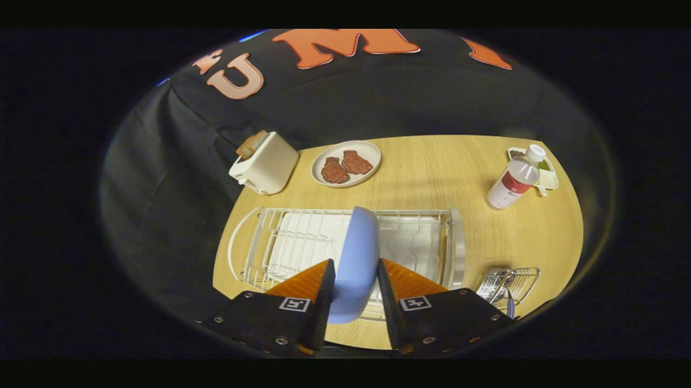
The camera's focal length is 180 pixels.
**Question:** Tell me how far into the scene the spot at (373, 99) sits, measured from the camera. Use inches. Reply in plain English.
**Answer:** The spot at (373, 99) lies at roughly 15.4 inches from the camera.

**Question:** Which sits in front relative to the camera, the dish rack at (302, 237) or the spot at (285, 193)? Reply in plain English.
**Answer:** The dish rack at (302, 237) and the spot at (285, 193) differ in depth, and the closer of them is the dish rack at (302, 237).

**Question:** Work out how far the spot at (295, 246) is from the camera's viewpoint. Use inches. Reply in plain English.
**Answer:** Along the camera's viewing axis, the spot at (295, 246) is 15.7 inches out.

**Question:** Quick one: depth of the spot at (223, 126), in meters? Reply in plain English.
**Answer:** The spot at (223, 126) is at a depth of 0.542 meters.

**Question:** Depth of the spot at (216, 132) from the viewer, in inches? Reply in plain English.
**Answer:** In this image, the depth of the spot at (216, 132) is roughly 22.5 inches.

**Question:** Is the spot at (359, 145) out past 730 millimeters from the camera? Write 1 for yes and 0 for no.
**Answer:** 0

